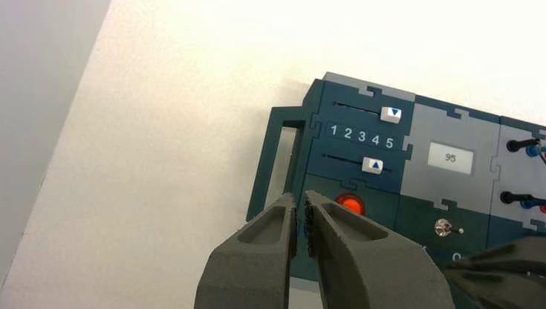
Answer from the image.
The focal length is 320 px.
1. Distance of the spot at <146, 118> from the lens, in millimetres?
About 400 mm
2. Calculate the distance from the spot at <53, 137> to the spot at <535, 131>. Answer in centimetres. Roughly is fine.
About 55 cm
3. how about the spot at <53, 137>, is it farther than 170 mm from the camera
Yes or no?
Yes
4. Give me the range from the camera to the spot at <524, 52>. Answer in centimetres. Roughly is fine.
About 45 cm
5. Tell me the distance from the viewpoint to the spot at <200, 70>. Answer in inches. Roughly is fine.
About 16 in
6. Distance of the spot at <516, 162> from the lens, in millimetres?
About 340 mm
